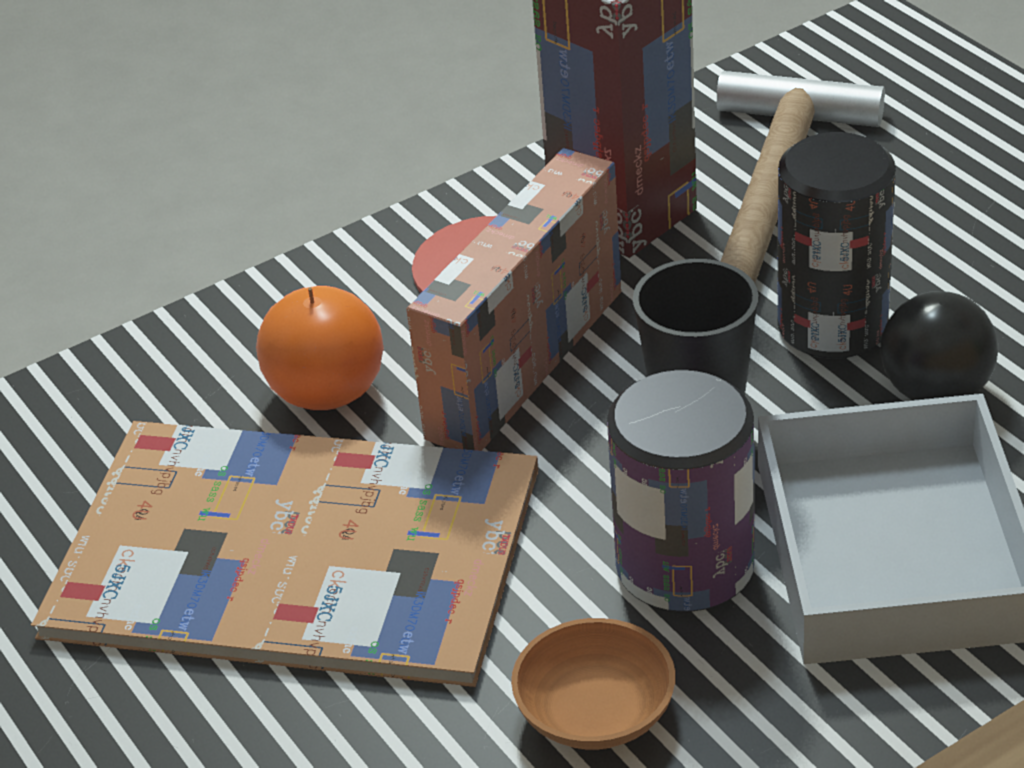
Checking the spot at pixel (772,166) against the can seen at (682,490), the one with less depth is the can seen at (682,490).
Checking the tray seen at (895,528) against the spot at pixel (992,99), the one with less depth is the tray seen at (895,528).
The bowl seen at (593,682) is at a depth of 1.12 meters.
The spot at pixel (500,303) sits 1.23 meters from the camera.
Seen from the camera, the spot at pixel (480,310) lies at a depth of 1.21 meters.
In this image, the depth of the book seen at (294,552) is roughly 1.19 meters.
